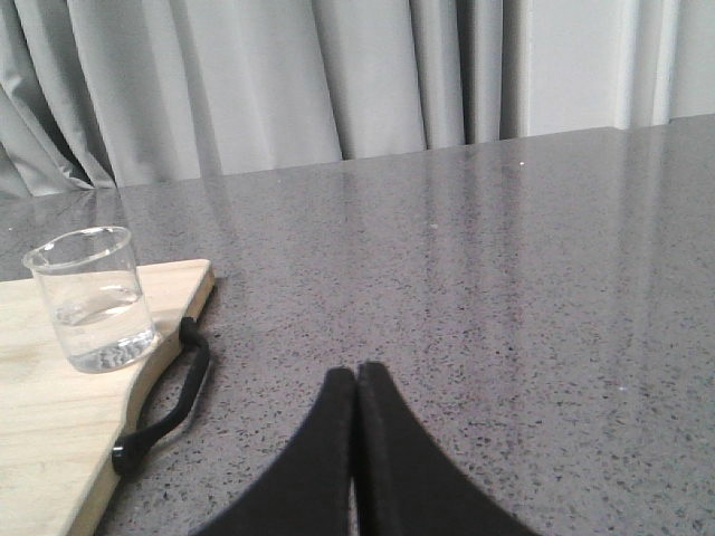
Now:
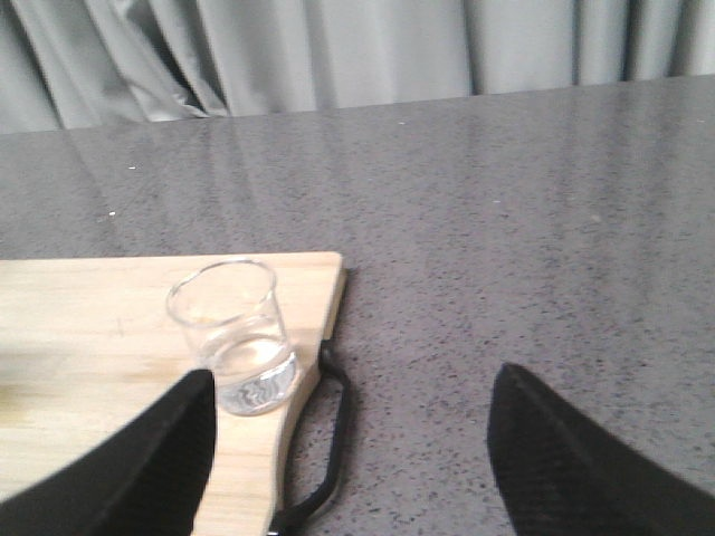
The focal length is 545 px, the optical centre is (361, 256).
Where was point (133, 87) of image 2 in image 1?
[18, 163]
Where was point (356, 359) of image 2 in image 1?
[219, 335]
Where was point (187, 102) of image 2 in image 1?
[72, 174]
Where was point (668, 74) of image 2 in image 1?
[500, 138]
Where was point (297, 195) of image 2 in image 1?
[176, 234]
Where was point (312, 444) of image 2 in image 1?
[169, 398]
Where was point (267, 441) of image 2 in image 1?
[120, 386]
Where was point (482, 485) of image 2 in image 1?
hidden
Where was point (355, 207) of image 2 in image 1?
[230, 237]
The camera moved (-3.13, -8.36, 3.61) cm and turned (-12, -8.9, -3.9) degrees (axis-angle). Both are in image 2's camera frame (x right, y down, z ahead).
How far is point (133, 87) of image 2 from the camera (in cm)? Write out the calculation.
In image 1: (18, 163)
Lens distortion: small
With the camera's turn undone = (18, 163) rotated by (12, 8.9, 3.9) degrees = (120, 32)
Disparity in y = 32 − 87 = -55 px
Pixels from centre = 32 − 256 = -224 px
Depth = (focal length × move down − pixels from centre × move ahead) ÷ disparity = (545 × (-8.36) − (-224) × 3.61) ÷ (-55) = (-4556.2 − (-808.64)) ÷ (-55) = -3747.56 ÷ (-55) = 68.1 cm
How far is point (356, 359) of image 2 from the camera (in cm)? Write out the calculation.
In image 1: (219, 335)
Lens distortion: small
With the camera's turn undone = (219, 335) rotated by (12, 8.9, 3.9) degrees = (306, 213)
Disparity in y = 213 − 359 = -146 px
Pixels from centre = 213 − 256 = -43 px
Depth = (focal length × move down − pixels from centre × move ahead) ÷ disparity = (545 × (-8.36) − (-43) × 3.61) ÷ (-146) = (-4556.2 − (-155.23)) ÷ (-146) = -4400.97 ÷ (-146) = 30.1 cm
